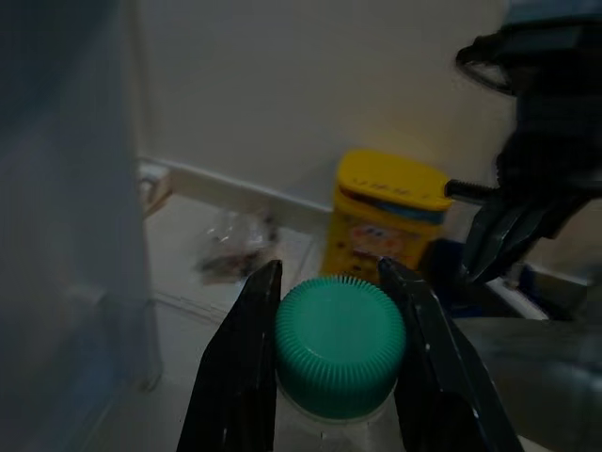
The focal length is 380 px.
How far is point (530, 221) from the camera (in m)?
0.203
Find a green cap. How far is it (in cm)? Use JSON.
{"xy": [339, 347], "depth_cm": 7.1}
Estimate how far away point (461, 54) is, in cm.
21.9
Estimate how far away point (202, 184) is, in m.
1.010
